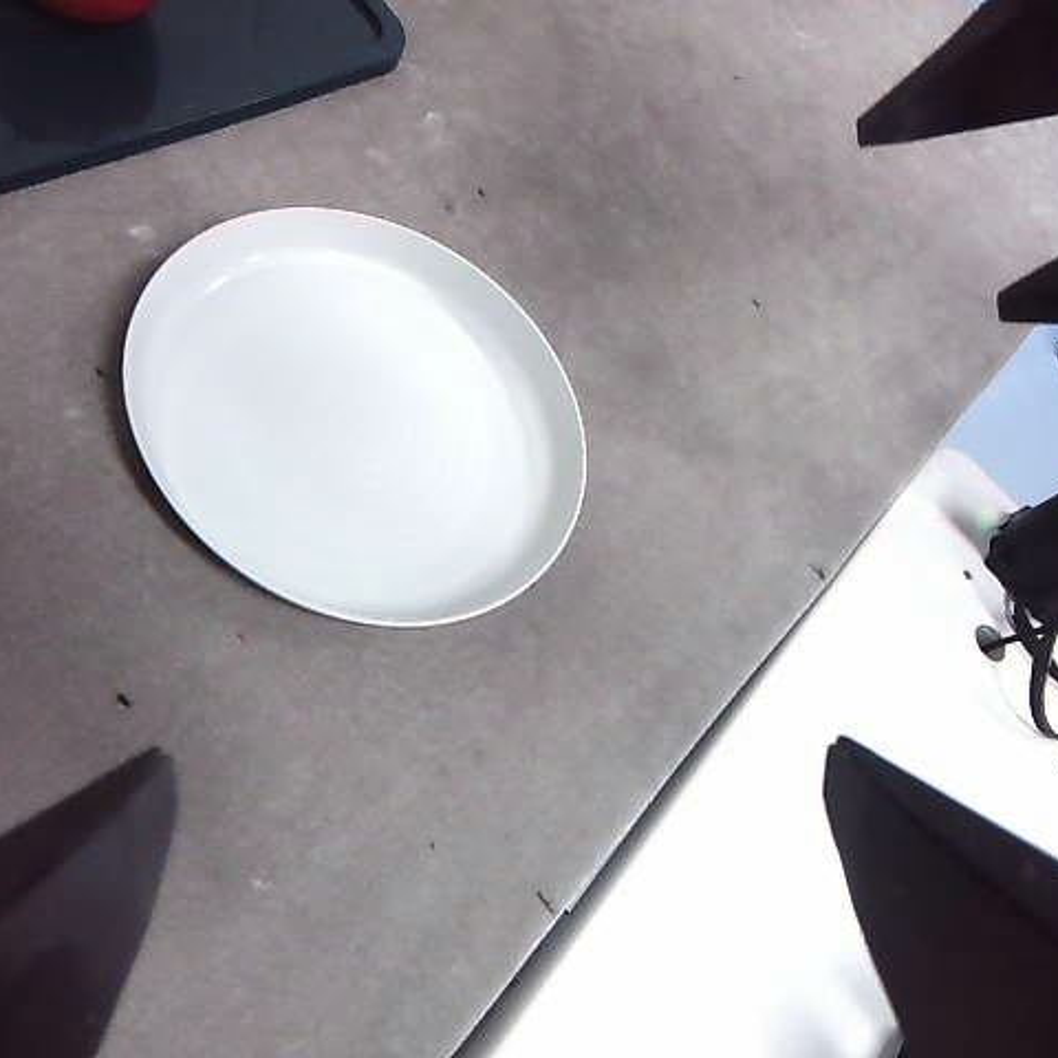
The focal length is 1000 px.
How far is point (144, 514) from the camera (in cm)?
35.1
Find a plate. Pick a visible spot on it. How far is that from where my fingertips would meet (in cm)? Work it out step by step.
Where the fingertips would meet: pixel (511, 770), depth: about 12.3 cm
Plate: pixel (358, 419), depth: about 40.5 cm
Ahead = object depth - fingertip depth = 40.5 - 12.3 = 28.2 cm
Right of the fingertips: about -6.0 cm
Down from the fingertips: about -7.4 cm
Distance = sqrt(ahead^2 + right^2 + down^2) = sqrt(28.2^2 + (-6.0)^2 + (-7.4)^2) = 29.8 cm
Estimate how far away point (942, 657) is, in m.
0.502
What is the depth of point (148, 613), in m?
0.337
